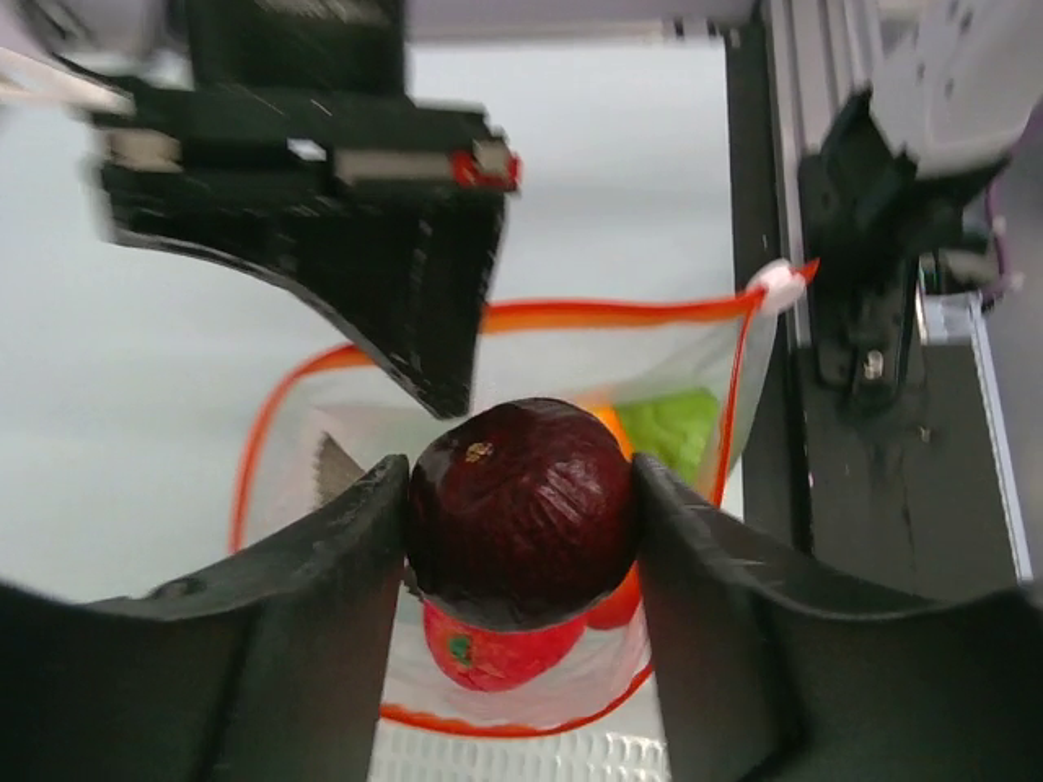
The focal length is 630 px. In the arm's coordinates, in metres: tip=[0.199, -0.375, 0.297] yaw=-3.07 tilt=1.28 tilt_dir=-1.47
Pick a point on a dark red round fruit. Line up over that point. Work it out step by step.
Dark red round fruit: at (522, 497)
Where the gripper would land: (516, 464)
Offset right in the image ≈ 0.005 m
Offset up in the image ≈ -0.015 m
Image right, in the arm's axes = (cos(yaw), sin(yaw)) = (cos(-3.07), sin(-3.07)) = (-0.997, -0.072)
Image up, in the arm's axes = (-sin(yaw), cos(yaw)) = (0.072, -0.997)
Move = offset right × image right + offset up × image up = 0.005 × (-0.997, -0.072) + (-0.015) × (0.072, -0.997) = (-0.006, 0.015) m
New position = tip + move = (0.199, -0.375) + (-0.006, 0.015) = (0.193, -0.360) m
Distance to move = √((-0.006)² + 0.015²) = 0.016 m
Already lined up (within 0.02 m)? 0.016 < 0.02, so yes
